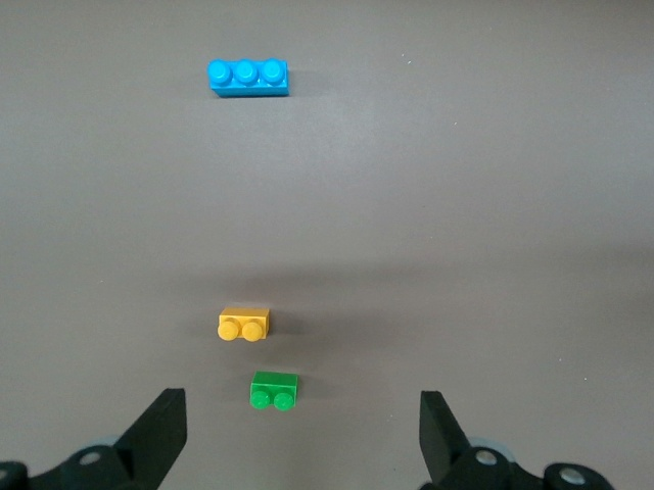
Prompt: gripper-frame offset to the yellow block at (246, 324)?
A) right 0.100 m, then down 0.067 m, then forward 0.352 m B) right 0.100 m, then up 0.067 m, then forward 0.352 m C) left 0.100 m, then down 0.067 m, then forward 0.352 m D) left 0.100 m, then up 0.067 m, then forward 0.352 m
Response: C

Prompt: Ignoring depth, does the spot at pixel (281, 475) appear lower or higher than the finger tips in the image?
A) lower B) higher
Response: A

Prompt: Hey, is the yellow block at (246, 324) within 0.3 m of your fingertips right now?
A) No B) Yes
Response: A

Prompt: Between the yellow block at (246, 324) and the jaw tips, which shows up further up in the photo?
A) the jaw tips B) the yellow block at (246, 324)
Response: B

